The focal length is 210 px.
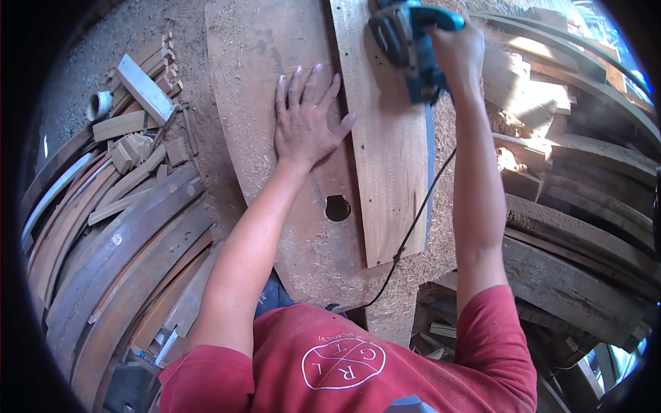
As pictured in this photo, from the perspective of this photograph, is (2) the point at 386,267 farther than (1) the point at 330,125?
Yes

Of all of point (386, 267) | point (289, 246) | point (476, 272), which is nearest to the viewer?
point (476, 272)

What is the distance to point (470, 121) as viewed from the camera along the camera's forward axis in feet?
0.74

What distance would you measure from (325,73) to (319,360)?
465mm

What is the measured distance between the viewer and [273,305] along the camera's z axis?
496 millimetres

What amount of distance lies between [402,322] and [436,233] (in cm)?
42.6

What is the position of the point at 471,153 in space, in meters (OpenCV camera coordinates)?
(0.171, -0.085, 0.246)

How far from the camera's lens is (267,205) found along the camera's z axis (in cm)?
30.5

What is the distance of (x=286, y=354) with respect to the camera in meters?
0.23

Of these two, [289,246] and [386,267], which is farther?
[386,267]

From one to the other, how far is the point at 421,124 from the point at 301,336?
0.45 metres

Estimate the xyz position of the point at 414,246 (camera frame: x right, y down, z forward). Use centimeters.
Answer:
(18.0, 8.4, 53.6)

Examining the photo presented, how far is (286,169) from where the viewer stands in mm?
336

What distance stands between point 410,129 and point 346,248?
1.023 ft

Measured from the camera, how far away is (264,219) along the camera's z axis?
292mm

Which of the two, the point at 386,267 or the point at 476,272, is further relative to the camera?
the point at 386,267

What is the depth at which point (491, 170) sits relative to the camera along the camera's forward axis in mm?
238

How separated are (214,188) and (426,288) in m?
1.45

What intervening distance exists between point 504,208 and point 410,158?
0.23 m

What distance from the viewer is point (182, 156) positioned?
0.84 meters

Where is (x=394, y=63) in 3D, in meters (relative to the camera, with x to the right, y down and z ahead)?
(0.085, -0.269, 0.299)

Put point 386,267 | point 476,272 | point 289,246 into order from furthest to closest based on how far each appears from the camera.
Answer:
point 386,267 → point 289,246 → point 476,272

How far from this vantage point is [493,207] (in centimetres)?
24.6
